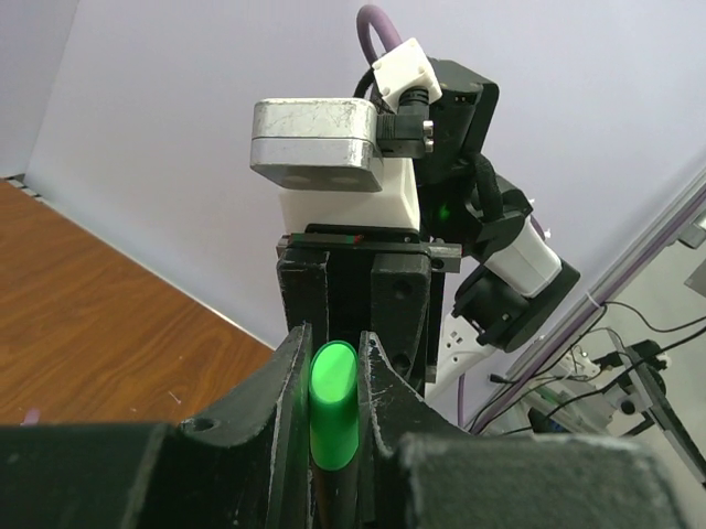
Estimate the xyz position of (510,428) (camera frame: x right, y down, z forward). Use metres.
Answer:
(0.355, 0.379, 1.011)

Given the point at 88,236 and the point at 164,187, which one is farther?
the point at 164,187

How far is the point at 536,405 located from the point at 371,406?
1391 mm

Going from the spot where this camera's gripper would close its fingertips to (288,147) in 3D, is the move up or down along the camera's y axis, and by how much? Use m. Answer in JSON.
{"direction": "up", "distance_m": 0.062}

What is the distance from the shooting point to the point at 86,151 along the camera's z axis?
0.824 meters

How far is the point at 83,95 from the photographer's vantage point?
78.7 centimetres

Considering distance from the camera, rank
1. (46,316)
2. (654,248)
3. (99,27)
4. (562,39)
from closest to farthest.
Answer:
(46,316) → (562,39) → (654,248) → (99,27)

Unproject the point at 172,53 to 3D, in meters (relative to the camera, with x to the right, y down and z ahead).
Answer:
(-0.324, -0.372, 0.737)

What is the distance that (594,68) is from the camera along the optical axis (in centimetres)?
63.6

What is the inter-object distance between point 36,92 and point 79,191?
0.612 ft

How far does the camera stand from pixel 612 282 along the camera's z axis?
713 mm

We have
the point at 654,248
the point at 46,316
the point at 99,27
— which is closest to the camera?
the point at 46,316

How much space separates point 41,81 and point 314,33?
20.06 inches

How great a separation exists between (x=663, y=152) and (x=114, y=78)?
935 mm

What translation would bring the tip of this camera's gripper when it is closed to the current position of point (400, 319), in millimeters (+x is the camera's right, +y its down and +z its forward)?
(24, -5, 16)

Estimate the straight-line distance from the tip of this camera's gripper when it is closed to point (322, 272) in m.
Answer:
0.028

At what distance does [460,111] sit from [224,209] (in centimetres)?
69.1

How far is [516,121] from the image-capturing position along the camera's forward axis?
26.67 inches

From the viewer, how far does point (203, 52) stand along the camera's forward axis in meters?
0.728

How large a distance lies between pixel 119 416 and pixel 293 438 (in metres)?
0.553

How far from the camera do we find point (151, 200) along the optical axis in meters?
0.837

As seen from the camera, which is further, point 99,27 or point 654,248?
point 99,27

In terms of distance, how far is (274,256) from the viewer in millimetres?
836

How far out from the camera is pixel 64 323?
0.591 metres

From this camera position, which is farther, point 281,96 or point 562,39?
point 281,96

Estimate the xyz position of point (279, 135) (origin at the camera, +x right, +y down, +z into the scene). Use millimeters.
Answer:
(-25, -42, 134)

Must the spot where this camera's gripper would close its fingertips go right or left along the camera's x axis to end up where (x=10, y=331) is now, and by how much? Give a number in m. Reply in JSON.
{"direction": "left", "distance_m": 0.434}
